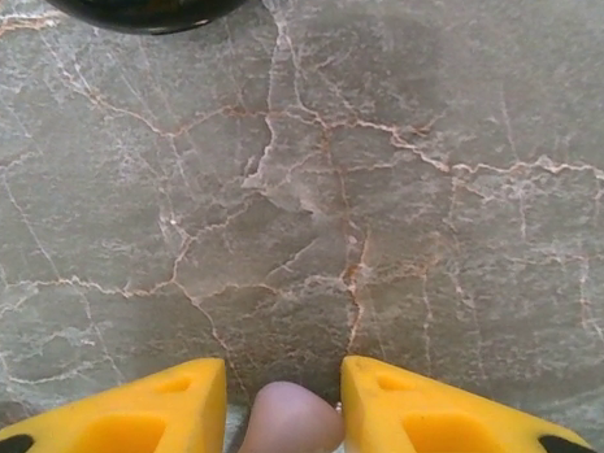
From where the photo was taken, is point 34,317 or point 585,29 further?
point 34,317

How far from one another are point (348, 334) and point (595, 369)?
1.69 inches

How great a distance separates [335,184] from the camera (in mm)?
86

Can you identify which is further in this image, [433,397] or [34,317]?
[34,317]

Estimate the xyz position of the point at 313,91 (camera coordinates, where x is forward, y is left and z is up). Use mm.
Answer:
(82, -2, 22)

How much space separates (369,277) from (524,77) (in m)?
0.04

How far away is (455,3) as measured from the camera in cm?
7.7

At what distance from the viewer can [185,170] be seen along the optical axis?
8.8cm

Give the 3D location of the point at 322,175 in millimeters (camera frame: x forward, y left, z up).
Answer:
(86, -3, 9)

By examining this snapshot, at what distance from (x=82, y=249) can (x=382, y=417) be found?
6.0 cm

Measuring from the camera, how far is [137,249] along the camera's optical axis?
0.303 ft

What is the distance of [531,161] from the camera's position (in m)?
0.08

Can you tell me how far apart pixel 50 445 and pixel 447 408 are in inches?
2.06

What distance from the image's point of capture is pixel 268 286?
92mm

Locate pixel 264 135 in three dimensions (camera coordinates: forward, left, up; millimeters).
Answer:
(85, 6, 15)

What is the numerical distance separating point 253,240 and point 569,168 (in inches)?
2.11

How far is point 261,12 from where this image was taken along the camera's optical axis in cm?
8.0

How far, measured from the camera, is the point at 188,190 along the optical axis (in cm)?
8.9

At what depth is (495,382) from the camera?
94 mm

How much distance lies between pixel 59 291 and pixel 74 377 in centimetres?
1.8
